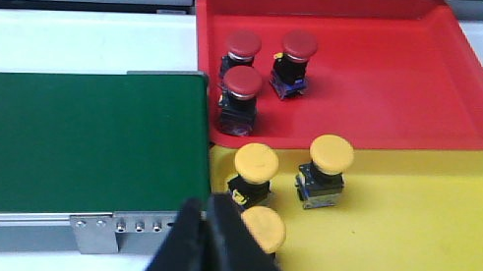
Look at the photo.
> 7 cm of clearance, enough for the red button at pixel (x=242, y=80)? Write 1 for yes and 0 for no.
1
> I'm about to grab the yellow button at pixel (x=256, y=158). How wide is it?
3.6 cm
